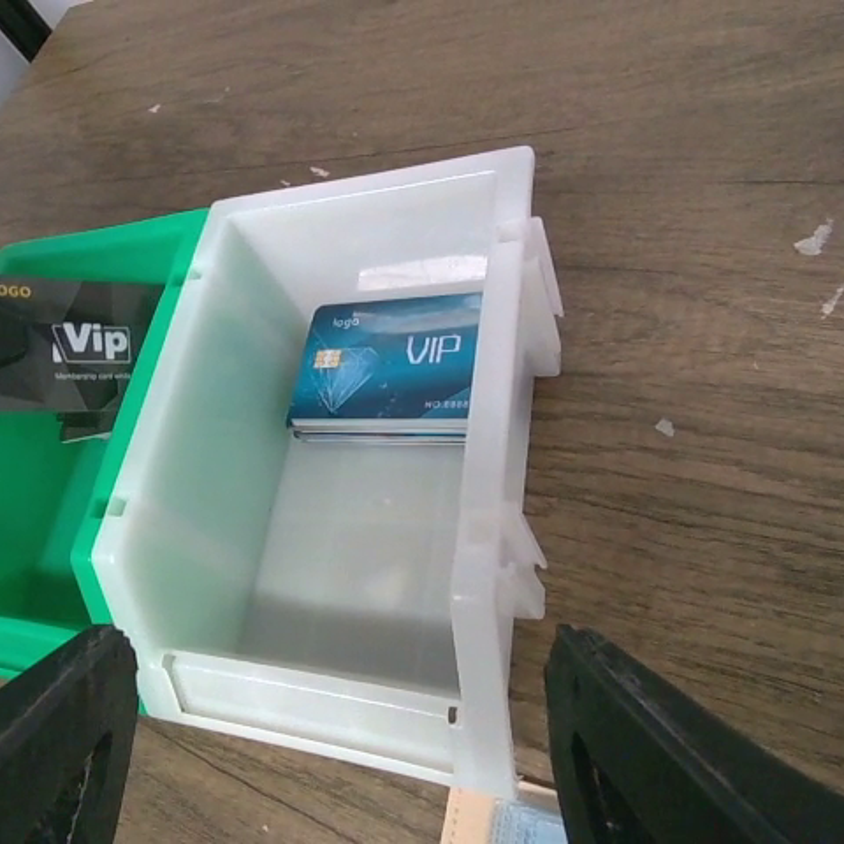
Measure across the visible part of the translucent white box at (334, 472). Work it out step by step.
Physical span ≈ 18.3 cm
Opposite edges: (292, 745), (382, 172)
Span in pixels = sqrt((382 - 292)^2 + (745 - 172)^2) = 580 px
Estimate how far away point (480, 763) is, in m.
0.174
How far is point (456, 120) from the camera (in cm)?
34.7
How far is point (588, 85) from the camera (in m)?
0.320
